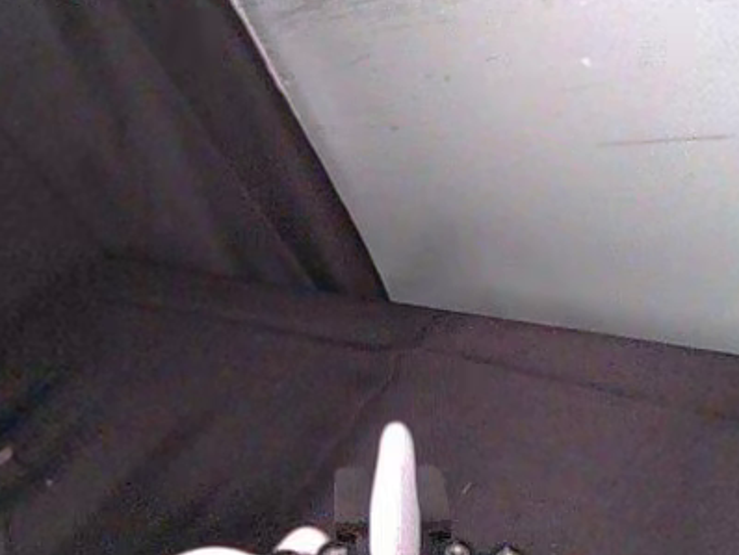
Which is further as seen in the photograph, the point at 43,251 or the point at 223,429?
the point at 43,251

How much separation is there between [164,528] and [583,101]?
1.717 feet

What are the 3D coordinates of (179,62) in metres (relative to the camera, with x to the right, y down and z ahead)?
(-0.239, -0.270, 0.888)

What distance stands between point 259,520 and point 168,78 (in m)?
0.63

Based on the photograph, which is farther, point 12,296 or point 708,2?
point 12,296

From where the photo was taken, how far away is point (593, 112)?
704mm

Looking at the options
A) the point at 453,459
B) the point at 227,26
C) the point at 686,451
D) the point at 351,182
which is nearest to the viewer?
the point at 686,451

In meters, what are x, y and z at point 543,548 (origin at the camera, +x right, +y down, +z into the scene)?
(0.081, 0.127, 0.357)

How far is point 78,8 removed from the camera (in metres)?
0.83

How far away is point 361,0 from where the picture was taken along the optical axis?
775 mm

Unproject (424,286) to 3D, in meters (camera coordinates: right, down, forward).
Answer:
(0.078, 0.012, 1.061)

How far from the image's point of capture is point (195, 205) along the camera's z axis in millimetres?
971

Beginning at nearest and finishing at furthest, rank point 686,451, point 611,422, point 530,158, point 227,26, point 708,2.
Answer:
point 686,451 → point 611,422 → point 708,2 → point 530,158 → point 227,26

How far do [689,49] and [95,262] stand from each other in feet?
2.33

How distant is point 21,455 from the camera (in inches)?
24.44

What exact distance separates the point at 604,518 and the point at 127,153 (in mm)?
749

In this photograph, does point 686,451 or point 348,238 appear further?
point 348,238

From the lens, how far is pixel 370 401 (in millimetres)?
488

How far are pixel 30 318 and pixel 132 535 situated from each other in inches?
18.29

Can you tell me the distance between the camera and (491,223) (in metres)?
0.89

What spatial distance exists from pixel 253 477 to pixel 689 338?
1.816ft

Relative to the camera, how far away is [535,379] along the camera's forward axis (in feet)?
1.44

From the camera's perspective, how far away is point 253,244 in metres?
1.02
